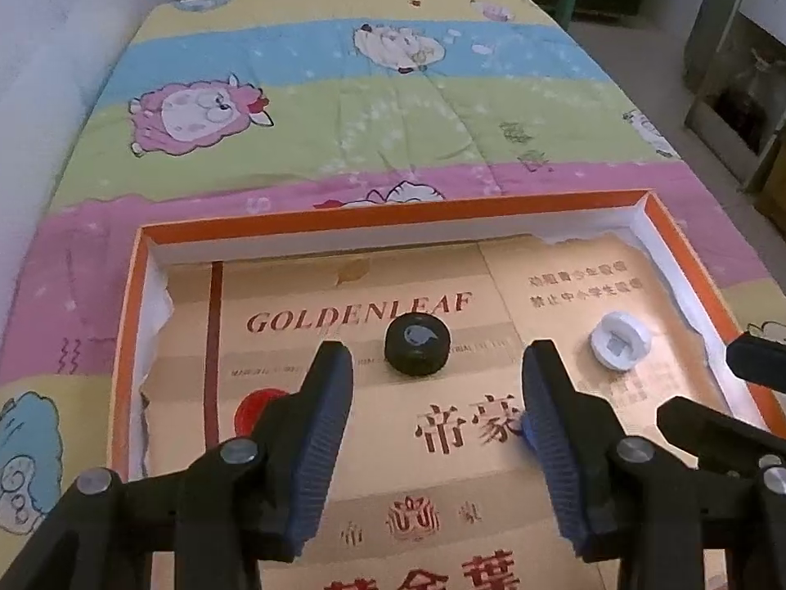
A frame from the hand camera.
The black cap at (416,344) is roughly 2.9 cm across.
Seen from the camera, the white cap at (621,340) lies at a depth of 23.7 cm.
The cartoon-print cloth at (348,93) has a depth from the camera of 39.0 cm.
